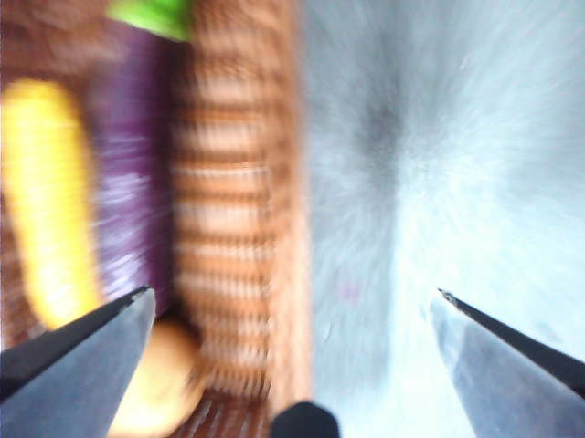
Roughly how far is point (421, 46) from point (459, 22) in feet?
0.051

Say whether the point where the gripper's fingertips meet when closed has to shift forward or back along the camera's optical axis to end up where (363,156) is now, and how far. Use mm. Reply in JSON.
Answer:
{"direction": "forward", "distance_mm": 55}

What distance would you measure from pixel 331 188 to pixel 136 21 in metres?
0.108

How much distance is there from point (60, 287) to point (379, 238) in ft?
0.529

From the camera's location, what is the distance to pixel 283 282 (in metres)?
0.221

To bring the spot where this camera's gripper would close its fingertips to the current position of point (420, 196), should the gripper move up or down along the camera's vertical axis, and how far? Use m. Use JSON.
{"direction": "up", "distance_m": 0.035}

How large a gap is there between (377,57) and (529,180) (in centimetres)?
8.0

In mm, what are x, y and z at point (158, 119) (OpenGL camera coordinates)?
(-60, 42, -175)

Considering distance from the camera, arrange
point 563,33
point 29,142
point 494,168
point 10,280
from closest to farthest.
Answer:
point 563,33
point 494,168
point 29,142
point 10,280

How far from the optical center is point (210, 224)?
0.216m

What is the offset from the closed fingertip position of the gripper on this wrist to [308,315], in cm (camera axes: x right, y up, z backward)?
(0.5, -2.8, -9.1)

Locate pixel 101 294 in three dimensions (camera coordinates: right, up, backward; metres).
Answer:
(-0.095, -0.037, -0.198)

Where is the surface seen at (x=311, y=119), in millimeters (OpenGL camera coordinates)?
(5, 46, -192)

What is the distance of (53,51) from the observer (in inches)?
8.32

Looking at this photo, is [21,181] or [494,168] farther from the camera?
[21,181]

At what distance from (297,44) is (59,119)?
0.117m

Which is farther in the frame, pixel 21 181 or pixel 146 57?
pixel 21 181

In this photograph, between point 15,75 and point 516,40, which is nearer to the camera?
point 516,40

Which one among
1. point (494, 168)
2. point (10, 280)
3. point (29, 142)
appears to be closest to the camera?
point (494, 168)

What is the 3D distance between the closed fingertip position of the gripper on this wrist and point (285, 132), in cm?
8.9

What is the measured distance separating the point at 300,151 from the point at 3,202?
158 millimetres

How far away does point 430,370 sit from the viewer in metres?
0.212

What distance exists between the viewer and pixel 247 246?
0.216 meters

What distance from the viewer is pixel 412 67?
16.9cm

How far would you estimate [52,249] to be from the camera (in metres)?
0.205

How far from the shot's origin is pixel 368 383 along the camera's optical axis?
68mm

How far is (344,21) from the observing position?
0.172 meters
